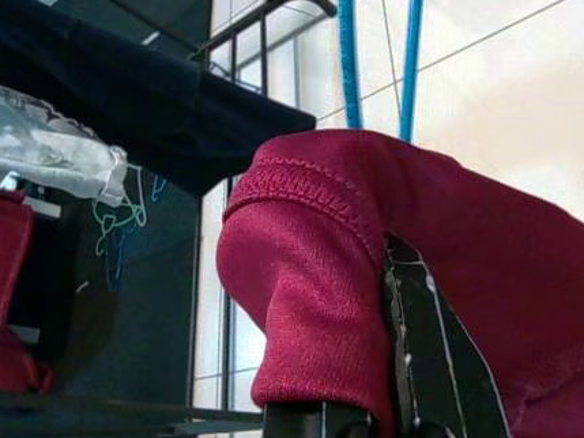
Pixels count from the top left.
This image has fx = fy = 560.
3D dist the red hem at <339, 208> to the spot at <315, 248>: 0.009 meters
range to the red hem at <339, 208>: 0.086 meters
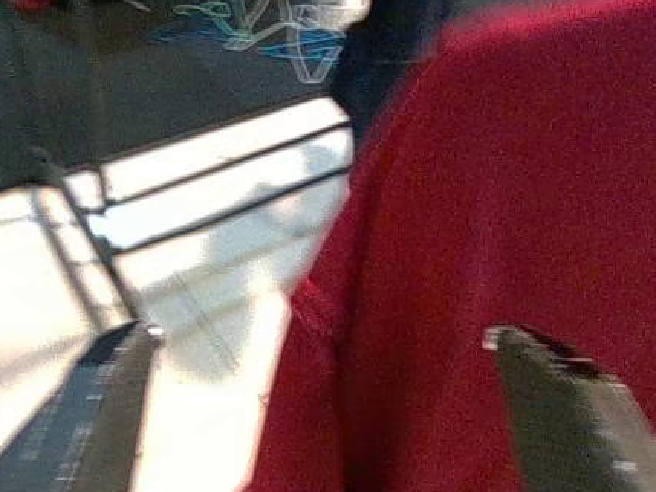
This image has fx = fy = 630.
3D dist the spot at <318, 483> to the spot at <615, 86>: 0.110 meters
range to the spot at <107, 190>: 0.830 meters
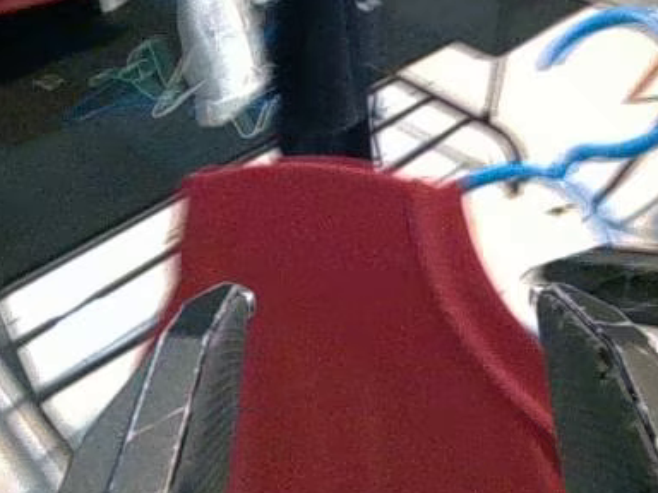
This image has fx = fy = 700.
3D dist the spot at <458, 225> to the spot at <610, 464>: 0.173 meters
range to the spot at <458, 225>: 0.248 meters
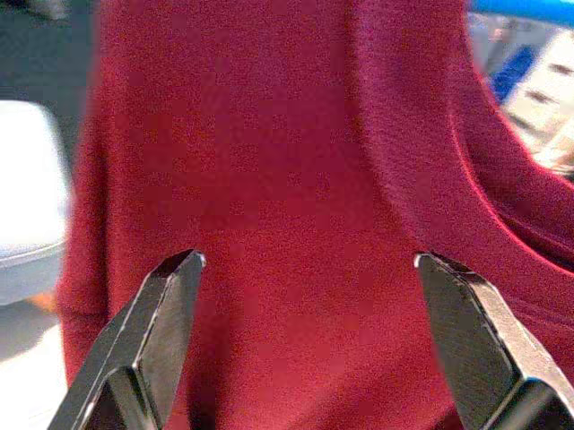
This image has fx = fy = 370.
3D dist the spot at <456, 322> to the spot at <30, 219>: 0.813 meters
range to the spot at <40, 176>: 0.784 meters
